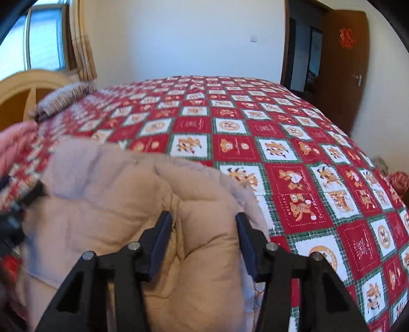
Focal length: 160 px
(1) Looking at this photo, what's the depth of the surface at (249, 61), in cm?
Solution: 172.6 centimeters, roughly.
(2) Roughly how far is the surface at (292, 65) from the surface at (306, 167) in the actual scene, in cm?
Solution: About 397.6 centimeters apart.
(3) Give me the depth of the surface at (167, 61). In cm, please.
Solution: Estimated at 168.6 centimeters.
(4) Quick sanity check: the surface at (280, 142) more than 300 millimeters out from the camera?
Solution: yep
